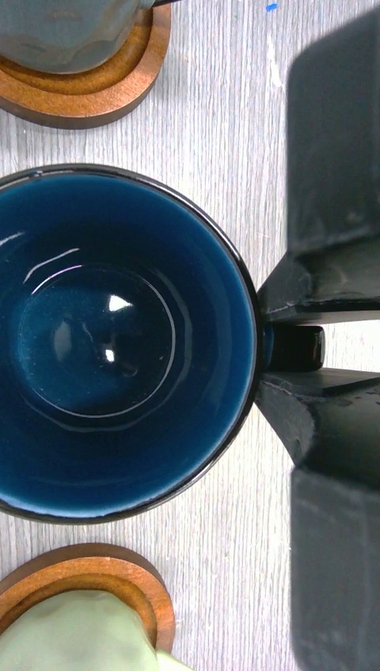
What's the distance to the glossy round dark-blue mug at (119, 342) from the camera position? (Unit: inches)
5.9 inches.
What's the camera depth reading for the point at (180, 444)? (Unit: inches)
4.4 inches.
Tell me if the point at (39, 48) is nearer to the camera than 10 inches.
Yes.
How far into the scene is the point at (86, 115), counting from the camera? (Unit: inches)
6.2 inches.
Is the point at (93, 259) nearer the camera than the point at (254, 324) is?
No.
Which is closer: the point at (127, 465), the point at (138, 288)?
The point at (127, 465).
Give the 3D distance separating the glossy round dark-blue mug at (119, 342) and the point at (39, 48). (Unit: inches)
4.7 inches.
